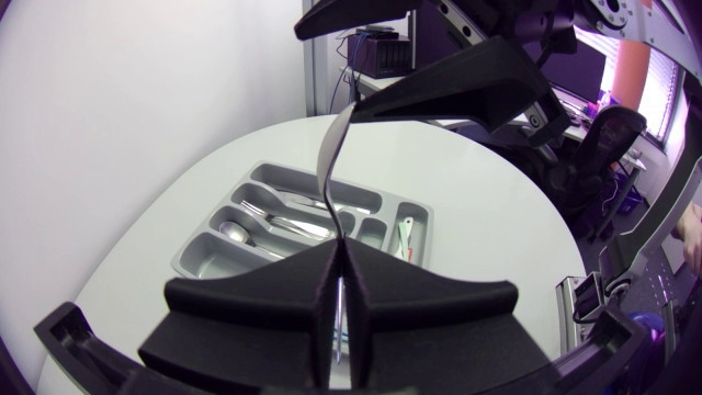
(1) For this image, determine the depth of the surface at 204,179. Answer in centimetres. Reply in plain English.
Solution: I'd say 53.9 centimetres.
(2) Range to the grey drawer organizer at 286,175? Answer in centimetres. Reply in plain English.
Solution: Roughly 48.8 centimetres from the viewpoint.
(3) The surface at 385,143 closer than 110 centimetres to the lens?
Solution: yes
(4) I'm trying to figure out if the surface at 460,155 or the surface at 484,120 is closer to the camera. Which? Reply in plain English.
Solution: Going with the surface at 484,120.
(5) i need the depth for the surface at 372,60
Answer in centimetres. Reply in plain English.
Solution: Approximately 106.4 centimetres.
(6) Camera-to-surface at 286,274 range? Answer in centimetres. Reply in plain English.
Solution: It's 5.9 centimetres away.
(7) Check: the surface at 450,217 nearer than 19 centimetres to camera?
Solution: no
